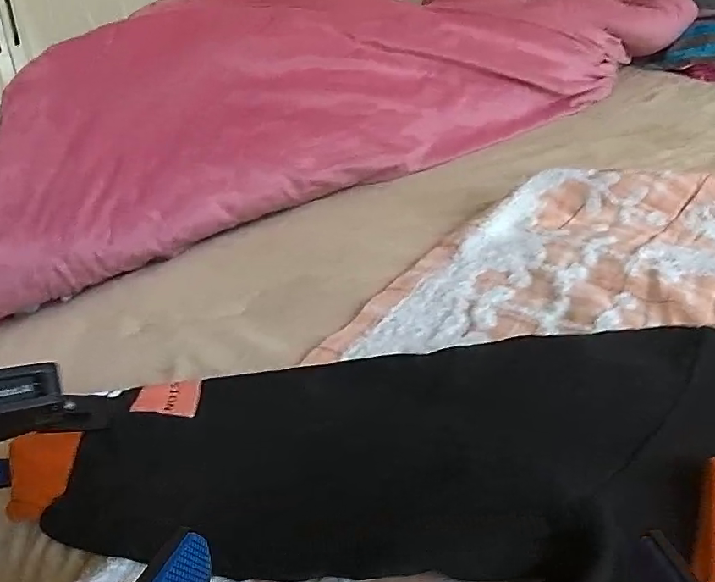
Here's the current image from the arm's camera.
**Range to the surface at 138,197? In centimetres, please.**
51.2

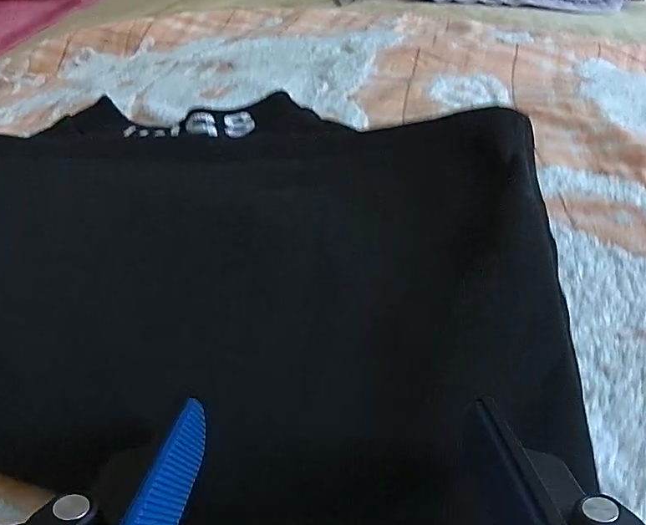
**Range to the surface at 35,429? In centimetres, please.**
14.7

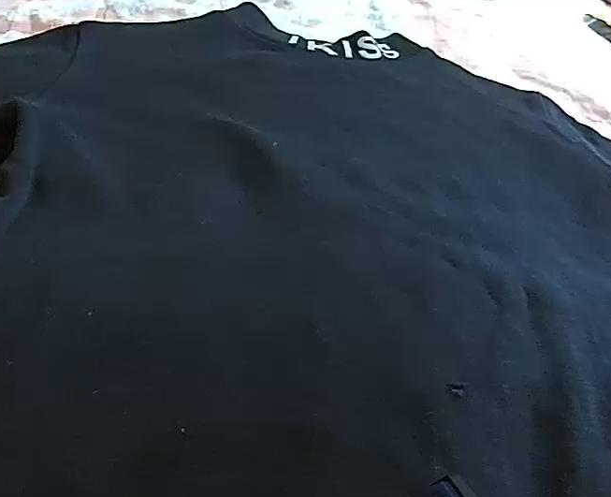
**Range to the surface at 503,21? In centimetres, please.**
71.3

